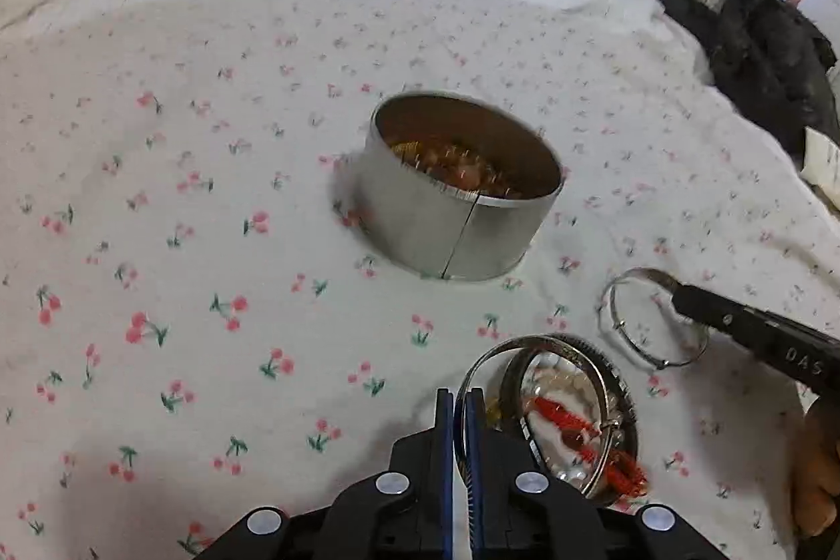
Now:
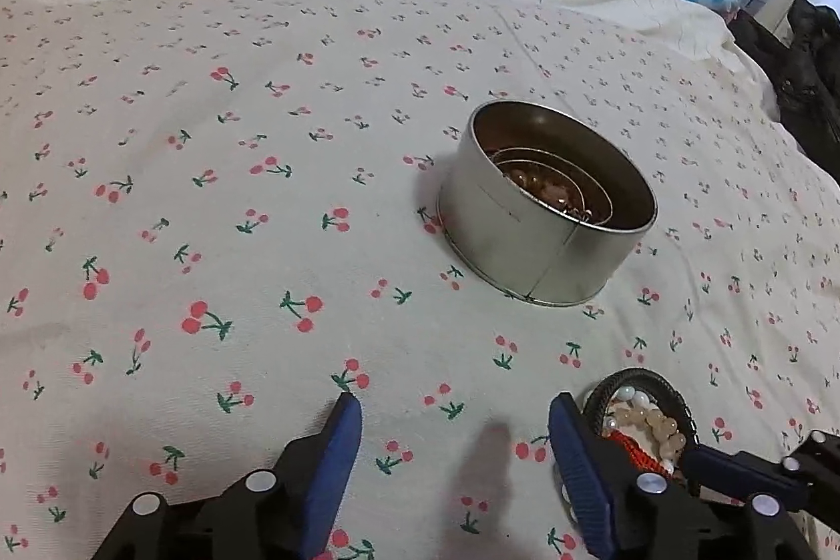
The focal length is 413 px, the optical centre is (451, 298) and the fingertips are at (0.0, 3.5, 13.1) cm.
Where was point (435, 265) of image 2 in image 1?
[351, 256]
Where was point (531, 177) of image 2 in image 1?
[444, 162]
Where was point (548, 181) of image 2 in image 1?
[461, 164]
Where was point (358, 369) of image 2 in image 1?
[282, 357]
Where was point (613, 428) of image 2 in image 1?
[538, 395]
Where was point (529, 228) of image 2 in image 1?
[433, 213]
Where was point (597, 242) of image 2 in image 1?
[498, 219]
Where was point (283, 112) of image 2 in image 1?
[206, 128]
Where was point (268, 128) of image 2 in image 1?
[192, 145]
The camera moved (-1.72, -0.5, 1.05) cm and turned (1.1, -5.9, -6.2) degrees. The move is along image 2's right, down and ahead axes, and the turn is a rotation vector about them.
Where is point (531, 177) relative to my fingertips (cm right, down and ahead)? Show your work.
Same point in image 1: (444, 162)
Lens distortion: too large to triangulate
Depth by eye ≈ 21.0 cm
Right of the camera ≈ 4.2 cm
Down from the camera ≈ -6.4 cm
Offset = (right, down, depth) - fingertips = (4.2, -6.4, 21.0) - (0.0, 3.5, 13.1) = (4.2, -9.9, 7.9) cm
Is that point where the fingertips would close? no
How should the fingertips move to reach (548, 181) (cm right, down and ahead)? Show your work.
Same point in image 1: (461, 164)
Lens distortion: too large to triangulate
Depth by eye ≈ 21.2 cm
Right of the camera ≈ 5.2 cm
Down from the camera ≈ -6.3 cm
Offset = (right, down, depth) - fingertips = (5.2, -6.3, 21.2) - (0.0, 3.5, 13.1) = (5.2, -9.8, 8.1) cm
Is that point where the fingertips would close? no
